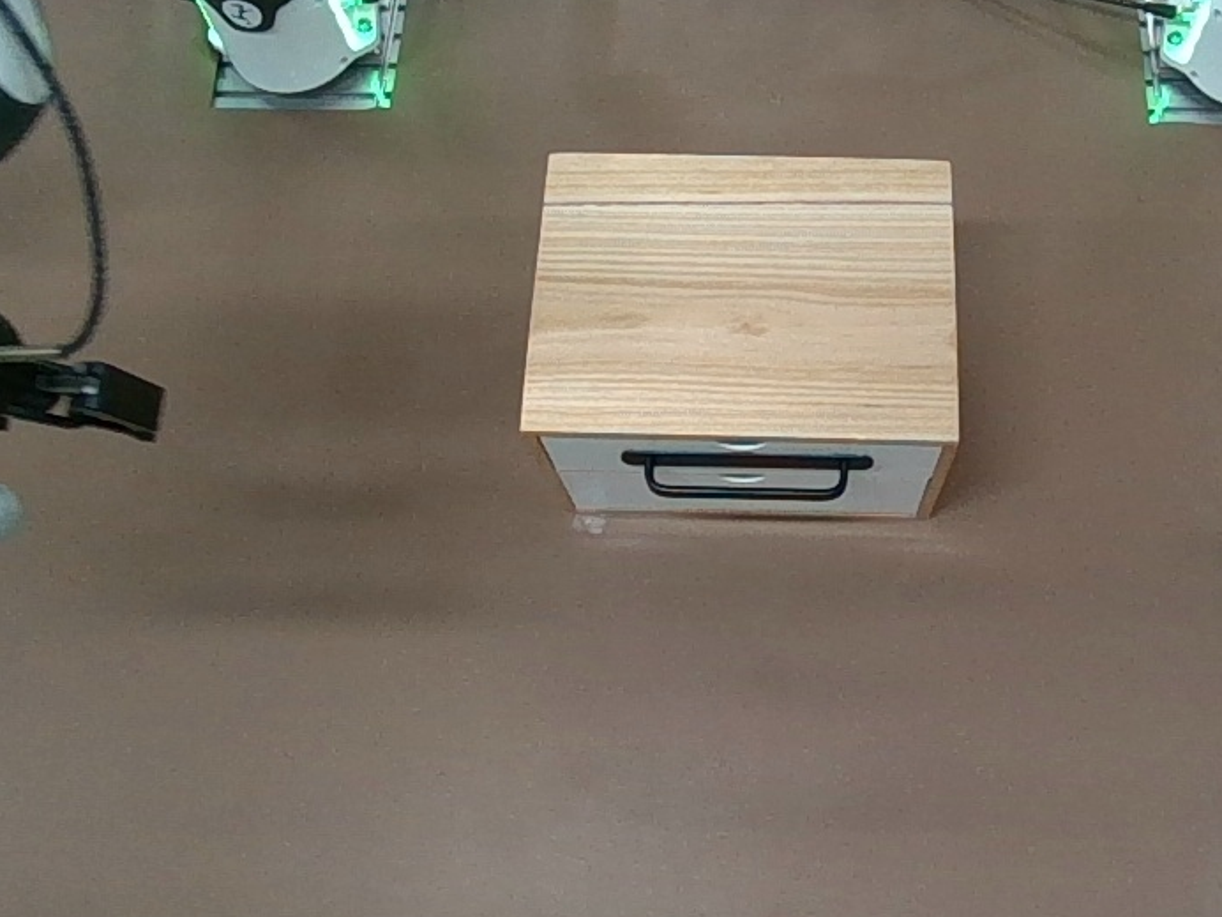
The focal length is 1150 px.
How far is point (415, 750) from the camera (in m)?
1.037
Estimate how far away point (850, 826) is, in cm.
101.8
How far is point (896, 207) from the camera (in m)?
0.972
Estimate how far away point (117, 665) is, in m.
1.064
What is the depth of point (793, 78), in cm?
126.3
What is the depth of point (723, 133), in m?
1.236
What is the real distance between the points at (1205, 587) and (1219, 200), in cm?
42.5
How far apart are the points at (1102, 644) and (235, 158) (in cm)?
103.2
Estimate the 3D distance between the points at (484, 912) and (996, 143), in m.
0.924
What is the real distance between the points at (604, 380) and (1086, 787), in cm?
55.6
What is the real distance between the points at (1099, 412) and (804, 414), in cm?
38.2
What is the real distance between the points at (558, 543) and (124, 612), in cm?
40.9
